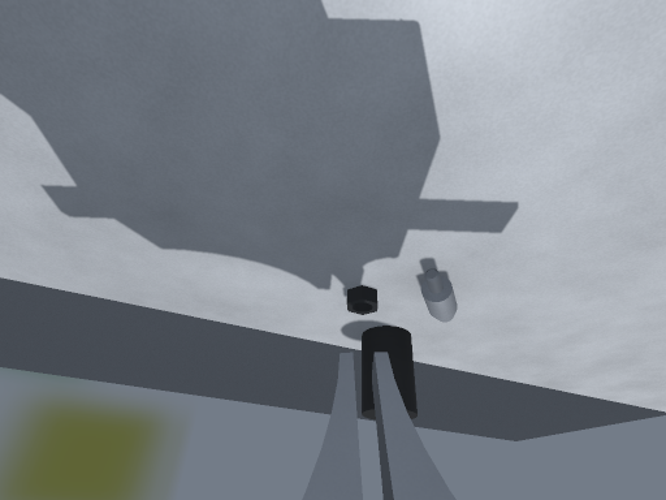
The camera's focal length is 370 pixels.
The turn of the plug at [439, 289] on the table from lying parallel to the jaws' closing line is 69 degrees.
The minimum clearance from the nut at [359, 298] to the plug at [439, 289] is 2 centimeters.
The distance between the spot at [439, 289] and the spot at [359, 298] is 3 centimeters.
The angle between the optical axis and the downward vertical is 54 degrees.
